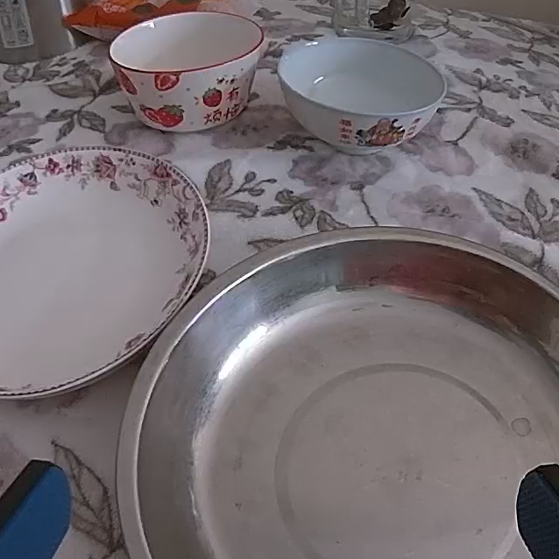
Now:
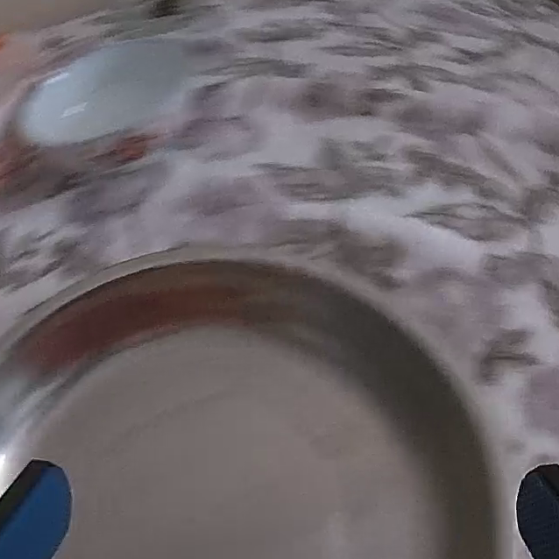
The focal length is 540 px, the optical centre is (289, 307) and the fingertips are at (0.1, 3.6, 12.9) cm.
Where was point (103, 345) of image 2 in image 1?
[341, 292]
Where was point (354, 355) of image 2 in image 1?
[558, 363]
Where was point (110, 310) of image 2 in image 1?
[363, 264]
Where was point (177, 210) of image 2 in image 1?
[404, 201]
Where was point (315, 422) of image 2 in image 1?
[515, 408]
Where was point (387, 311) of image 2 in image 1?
out of view
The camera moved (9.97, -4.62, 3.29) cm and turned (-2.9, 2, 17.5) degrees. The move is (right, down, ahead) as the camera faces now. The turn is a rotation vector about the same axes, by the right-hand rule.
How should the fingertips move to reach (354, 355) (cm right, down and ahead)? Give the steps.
Match in image 1: (558, 363)
Lens distortion: too large to triangulate
Depth ≈ 22.1 cm
Right of the camera = (x - centre x) × depth / focal length = (354 - 289) × 22.1 / 540 = 2.7 cm
Down from the camera = (y - centre y) × depth / focal length = (355 - 307) × 22.1 / 540 = 2.0 cm
From the fingertips = (right, down, depth) - fingertips = (2.7, 2.0, 22.1) - (0.1, 3.6, 12.9) = (2.6, -1.6, 9.2) cm
Between the fingers? no
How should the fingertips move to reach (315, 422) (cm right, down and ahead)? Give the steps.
Match in image 1: (515, 408)
Lens distortion: too large to triangulate
Depth ≈ 21.9 cm
Right of the camera = (x - centre x) × depth / focal length = (315 - 289) × 21.9 / 540 = 1.1 cm
Down from the camera = (y - centre y) × depth / focal length = (422 - 307) × 21.9 / 540 = 4.7 cm
From the fingertips = (right, down, depth) - fingertips = (1.1, 4.7, 21.9) - (0.1, 3.6, 12.9) = (1.0, 1.1, 9.0) cm
Between the fingers? no
